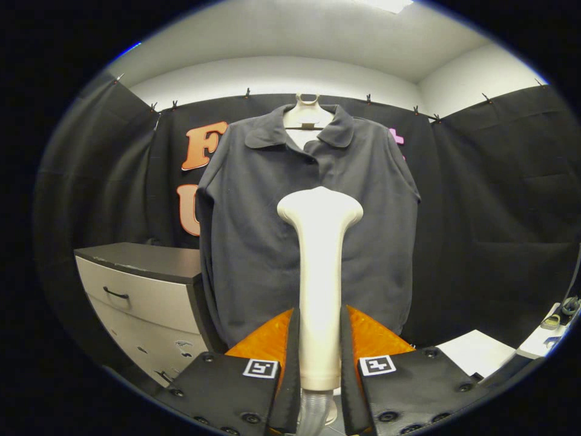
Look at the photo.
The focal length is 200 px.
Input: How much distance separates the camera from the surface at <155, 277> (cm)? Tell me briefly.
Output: About 34.1 cm.
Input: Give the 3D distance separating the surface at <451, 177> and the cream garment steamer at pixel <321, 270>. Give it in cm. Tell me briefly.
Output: About 138.6 cm apart.
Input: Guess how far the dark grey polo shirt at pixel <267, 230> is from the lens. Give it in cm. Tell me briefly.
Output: 36.5 cm, roughly.
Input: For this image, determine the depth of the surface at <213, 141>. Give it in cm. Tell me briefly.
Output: About 106.0 cm from the camera.
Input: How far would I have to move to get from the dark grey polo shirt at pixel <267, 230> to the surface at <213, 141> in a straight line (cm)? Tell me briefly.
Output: Somewhere around 99.1 cm.
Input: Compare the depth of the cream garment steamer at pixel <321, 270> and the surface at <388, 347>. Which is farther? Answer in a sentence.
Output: That's the cream garment steamer at pixel <321, 270>.
